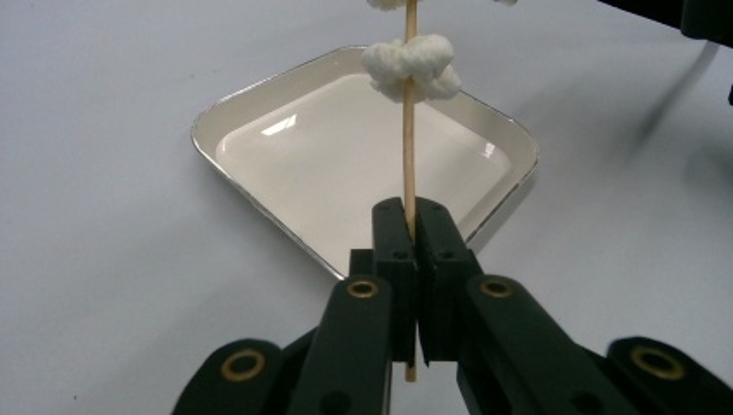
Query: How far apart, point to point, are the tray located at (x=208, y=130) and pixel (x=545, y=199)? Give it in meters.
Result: 0.190 m
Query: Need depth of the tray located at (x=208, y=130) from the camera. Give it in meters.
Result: 0.199 m
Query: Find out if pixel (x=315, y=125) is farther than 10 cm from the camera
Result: Yes
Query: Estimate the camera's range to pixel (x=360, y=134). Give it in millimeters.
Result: 227 mm
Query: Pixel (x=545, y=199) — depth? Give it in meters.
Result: 0.212 m
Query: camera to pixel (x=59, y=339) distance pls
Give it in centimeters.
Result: 13.6 cm
